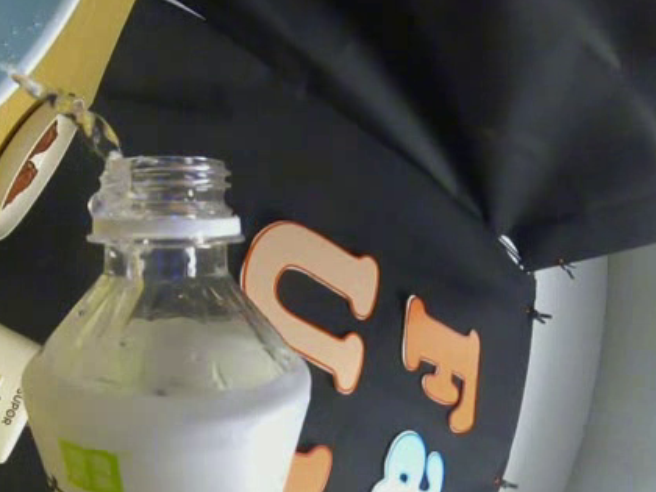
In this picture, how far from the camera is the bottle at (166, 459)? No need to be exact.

7 cm

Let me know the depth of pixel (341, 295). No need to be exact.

100 cm

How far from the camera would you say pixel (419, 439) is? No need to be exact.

104 cm

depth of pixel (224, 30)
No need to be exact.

100 cm

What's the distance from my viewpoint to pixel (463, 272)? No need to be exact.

135 cm

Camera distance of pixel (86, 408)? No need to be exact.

7 cm

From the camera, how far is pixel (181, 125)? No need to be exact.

90 cm

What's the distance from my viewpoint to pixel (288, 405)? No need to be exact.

9 cm

